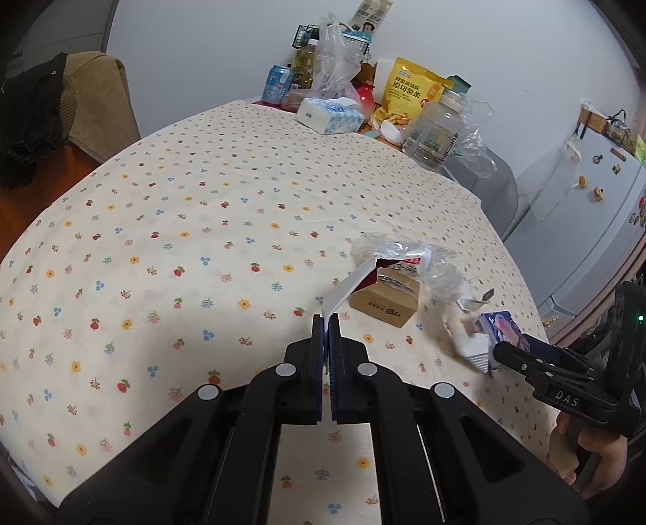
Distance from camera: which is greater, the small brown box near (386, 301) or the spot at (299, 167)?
spot at (299, 167)
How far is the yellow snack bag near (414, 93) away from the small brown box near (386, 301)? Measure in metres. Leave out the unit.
0.78
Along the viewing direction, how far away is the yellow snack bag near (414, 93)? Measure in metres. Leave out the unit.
0.64
